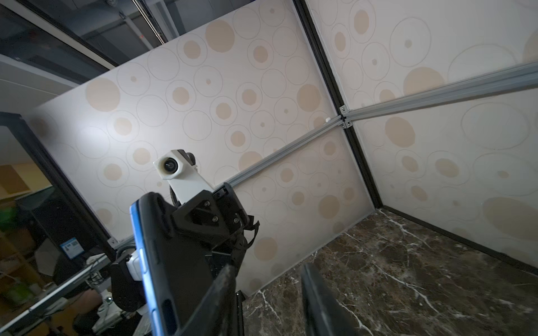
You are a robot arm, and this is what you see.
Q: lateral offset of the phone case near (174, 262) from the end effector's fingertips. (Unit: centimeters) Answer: I'd say 7.1 centimeters to the left.
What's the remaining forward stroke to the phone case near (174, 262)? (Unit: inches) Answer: Approximately 1.5 inches.
